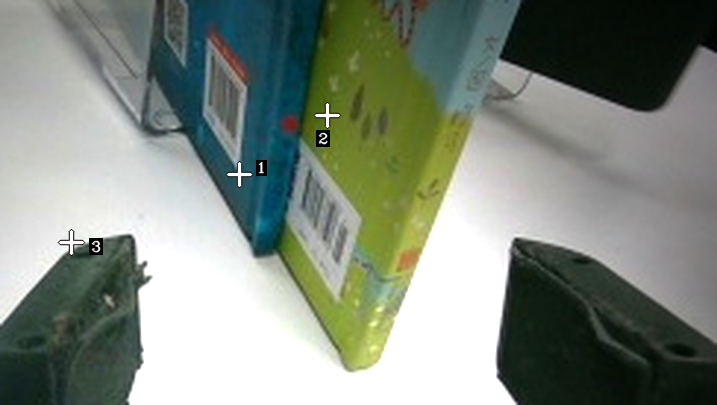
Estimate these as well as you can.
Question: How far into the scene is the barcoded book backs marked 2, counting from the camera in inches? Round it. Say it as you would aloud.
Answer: Seven inches

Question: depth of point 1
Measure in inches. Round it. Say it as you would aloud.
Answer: Eight inches

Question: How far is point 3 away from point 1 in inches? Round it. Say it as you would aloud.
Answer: Two inches

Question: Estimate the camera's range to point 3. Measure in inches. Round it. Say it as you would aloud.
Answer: Seven inches

